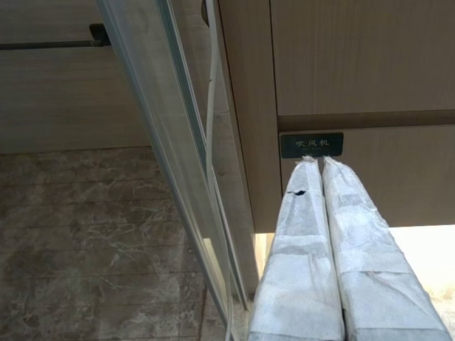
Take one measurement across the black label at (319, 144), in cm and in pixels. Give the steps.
Actual size ≈ 10.1 cm
Endpoints: (279, 146), (343, 144)
Size in the image = √((343 - 279)² + (146 - 144)²) = 64 px
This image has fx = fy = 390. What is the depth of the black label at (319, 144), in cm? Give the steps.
Depth = focal length · actual size / size in the image = 390 · 10.1 / 64 = 61.5 cm
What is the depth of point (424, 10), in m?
0.457
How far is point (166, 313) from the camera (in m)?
0.869
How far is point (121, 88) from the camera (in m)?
1.078
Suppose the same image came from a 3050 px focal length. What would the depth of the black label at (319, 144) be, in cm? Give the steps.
Depth = focal length · actual size / size in the image = 3050 · 10.1 / 64 = 481.3 cm
